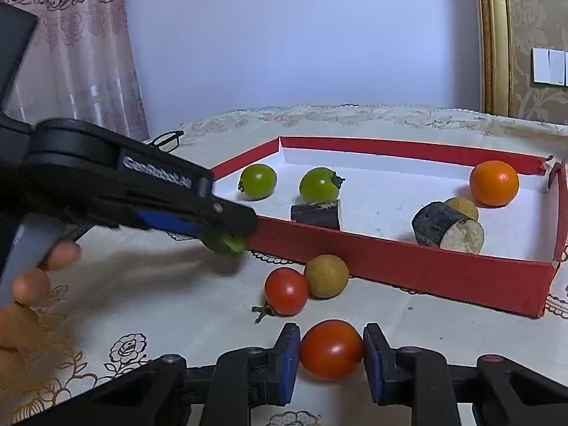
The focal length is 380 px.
Operator: When painting this scene from back to front, would the tan round fruit near (326, 275) be painted after the red tomato near (331, 348)?
Robot: no
Operator: Sorting by position in the frame with the lowest in the image listed first, which of the tan round fruit near (326, 275) or the red tomato near (331, 348) comes first?
Robot: the red tomato
